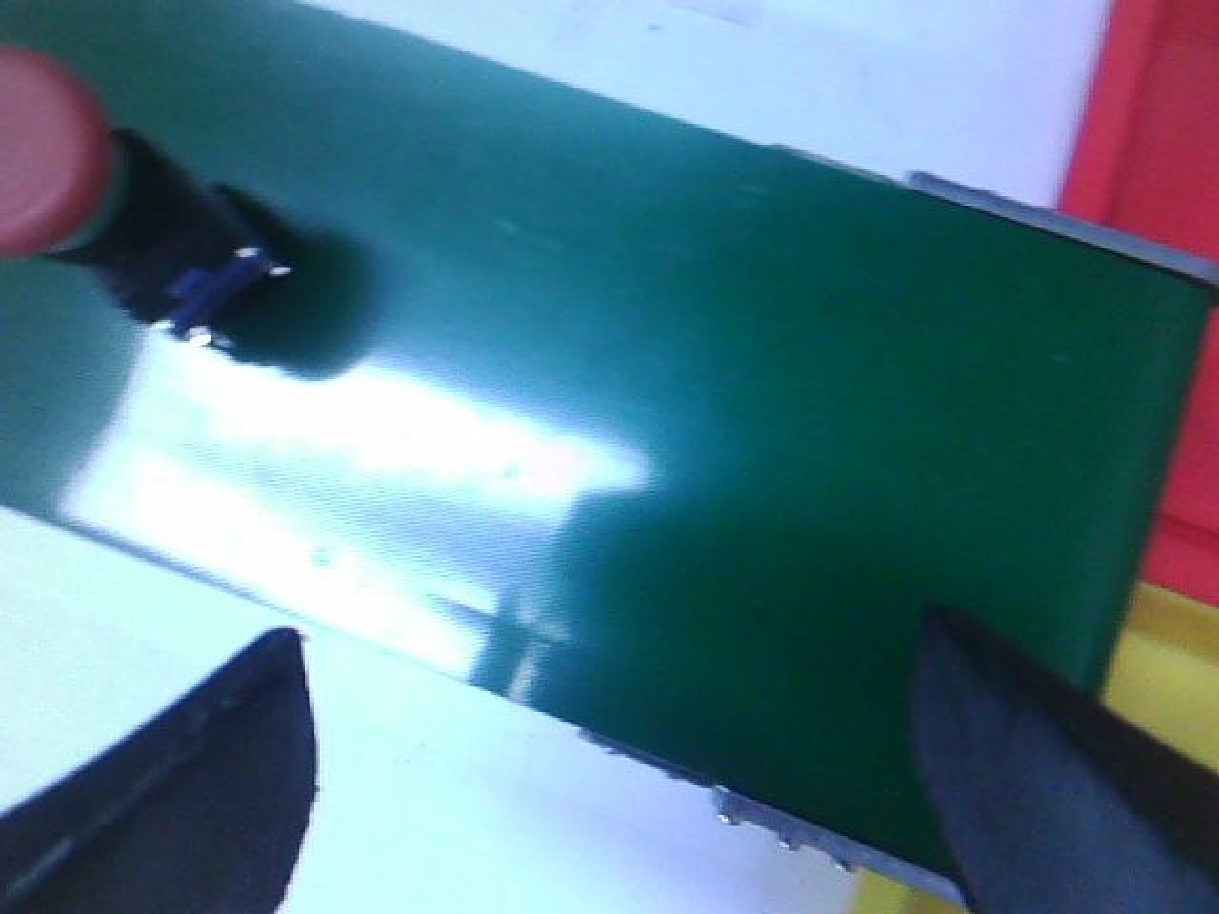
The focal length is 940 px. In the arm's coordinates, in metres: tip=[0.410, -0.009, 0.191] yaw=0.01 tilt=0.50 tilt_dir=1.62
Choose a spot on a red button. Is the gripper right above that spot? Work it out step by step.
Red button: pixel (52, 119)
Going straight down, the gripper lands at: (634, 635)
Gap right in the picture ≈ -0.096 m
Gap up in the picture ≈ 0.094 m
Picture right, in the arm's axes = (cos(yaw), sin(yaw)) = (cos(0.01), sin(0.01)) = (1.000, 0.010)
Picture up, in the arm's axes = (-sin(yaw), cos(yaw)) = (-0.010, 1.000)
Move = gap right · picture right + gap up · picture up = -0.096 · (1.000, 0.010) + 0.094 · (-0.010, 1.000) = (-0.097, 0.093) m
New position = tip + move = (0.410, -0.009) + (-0.097, 0.093) = (0.313, 0.084) m
Length of the move = √((-0.097)² + 0.093²) = 0.134 m
Lined up (within 0.02 m)? 0.134 ≥ 0.02, so no
